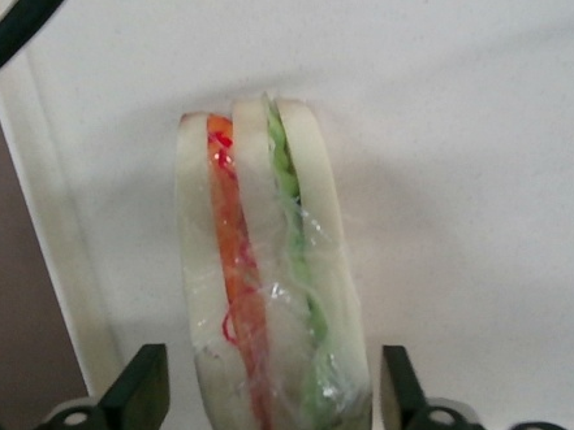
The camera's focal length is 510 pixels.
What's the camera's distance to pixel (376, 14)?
6.6 inches.
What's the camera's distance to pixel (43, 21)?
4.3 inches.
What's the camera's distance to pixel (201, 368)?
5.4 inches.
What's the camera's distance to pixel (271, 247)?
5.9 inches.
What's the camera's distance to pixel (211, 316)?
5.6 inches.
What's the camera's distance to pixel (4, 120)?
7.6 inches.
